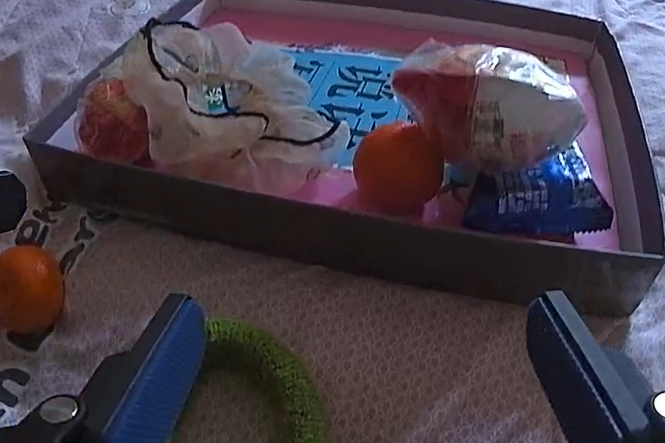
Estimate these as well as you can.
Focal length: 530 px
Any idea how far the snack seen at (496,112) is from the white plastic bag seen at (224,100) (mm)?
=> Roughly 123 millimetres in a straight line.
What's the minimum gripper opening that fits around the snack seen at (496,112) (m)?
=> 0.053 metres wide.
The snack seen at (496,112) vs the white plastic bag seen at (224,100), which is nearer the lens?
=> Pretty sure it's the snack.
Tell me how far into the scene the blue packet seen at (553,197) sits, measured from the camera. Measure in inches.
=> Depth: 8.4 inches.
